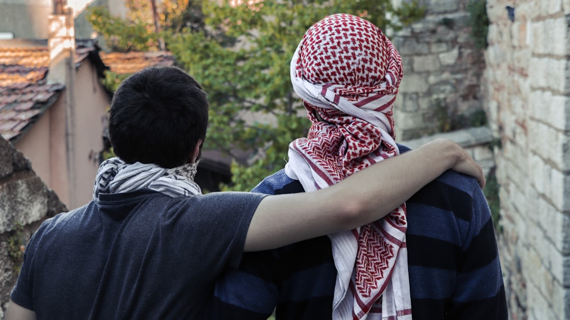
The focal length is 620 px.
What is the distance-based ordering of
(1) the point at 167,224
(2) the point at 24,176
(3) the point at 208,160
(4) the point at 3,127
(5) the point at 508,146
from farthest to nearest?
(3) the point at 208,160 > (4) the point at 3,127 > (5) the point at 508,146 > (2) the point at 24,176 > (1) the point at 167,224

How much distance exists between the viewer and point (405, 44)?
7207 mm

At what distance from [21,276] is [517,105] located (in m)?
4.25

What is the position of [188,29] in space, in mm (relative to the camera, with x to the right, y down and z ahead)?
(-1278, -1720, 8180)

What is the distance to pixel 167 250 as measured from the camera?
1.38m

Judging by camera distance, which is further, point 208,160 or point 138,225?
point 208,160

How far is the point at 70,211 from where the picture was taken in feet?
5.17

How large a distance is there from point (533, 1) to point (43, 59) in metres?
7.13

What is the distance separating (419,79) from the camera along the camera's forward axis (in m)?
7.21

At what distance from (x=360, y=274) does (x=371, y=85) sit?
17.1 inches

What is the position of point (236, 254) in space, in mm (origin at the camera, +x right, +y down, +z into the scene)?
(-109, 212, 1386)

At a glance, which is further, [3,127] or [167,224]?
[3,127]

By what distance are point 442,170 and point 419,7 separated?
19.8 feet

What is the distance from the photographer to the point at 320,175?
144cm

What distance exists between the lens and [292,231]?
1354 mm

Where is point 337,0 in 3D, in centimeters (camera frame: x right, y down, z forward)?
(61, -183, 711)

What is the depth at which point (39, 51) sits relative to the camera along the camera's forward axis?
9195 mm

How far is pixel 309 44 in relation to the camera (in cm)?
146

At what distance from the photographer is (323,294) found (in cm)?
146

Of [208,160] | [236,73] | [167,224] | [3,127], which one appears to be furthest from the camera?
[208,160]

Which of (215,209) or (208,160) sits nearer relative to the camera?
(215,209)

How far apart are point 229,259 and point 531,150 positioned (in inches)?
127

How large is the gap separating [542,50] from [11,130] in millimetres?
5336
